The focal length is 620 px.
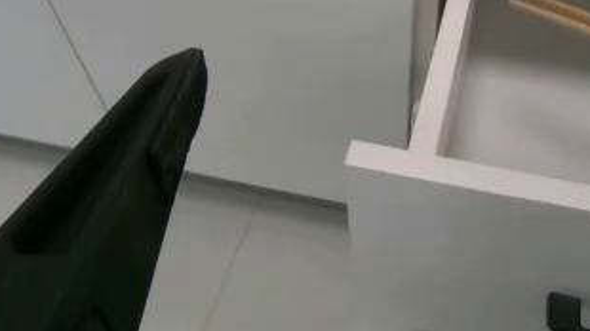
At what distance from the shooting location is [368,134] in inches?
26.97

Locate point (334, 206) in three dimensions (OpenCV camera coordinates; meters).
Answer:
(0.060, 0.059, 0.934)

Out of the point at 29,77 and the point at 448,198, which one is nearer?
the point at 448,198

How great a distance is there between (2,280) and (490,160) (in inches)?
19.87

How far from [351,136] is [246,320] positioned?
314 mm

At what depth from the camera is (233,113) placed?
73.6cm

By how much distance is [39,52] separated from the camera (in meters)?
0.765

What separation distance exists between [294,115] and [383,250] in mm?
315

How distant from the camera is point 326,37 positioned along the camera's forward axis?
589 mm

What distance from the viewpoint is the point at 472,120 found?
1.864ft

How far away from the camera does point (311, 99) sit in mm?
669

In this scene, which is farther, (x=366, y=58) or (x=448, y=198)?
(x=366, y=58)

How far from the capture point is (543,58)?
601mm

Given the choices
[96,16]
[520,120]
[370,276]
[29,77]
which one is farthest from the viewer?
[29,77]

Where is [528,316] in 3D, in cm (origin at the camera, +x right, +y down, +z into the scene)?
(16.3, 10.6, 42.8)

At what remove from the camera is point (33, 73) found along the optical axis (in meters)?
0.803

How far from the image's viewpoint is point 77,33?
712 millimetres

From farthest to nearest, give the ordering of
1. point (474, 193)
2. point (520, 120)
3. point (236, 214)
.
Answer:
point (236, 214)
point (520, 120)
point (474, 193)

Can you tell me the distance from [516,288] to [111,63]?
1.709 ft

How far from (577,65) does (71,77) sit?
22.72 inches

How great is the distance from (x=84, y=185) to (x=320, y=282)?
31.38 inches

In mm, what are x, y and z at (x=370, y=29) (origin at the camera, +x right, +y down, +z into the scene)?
(69, -125, 563)

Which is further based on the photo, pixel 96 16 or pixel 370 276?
pixel 96 16
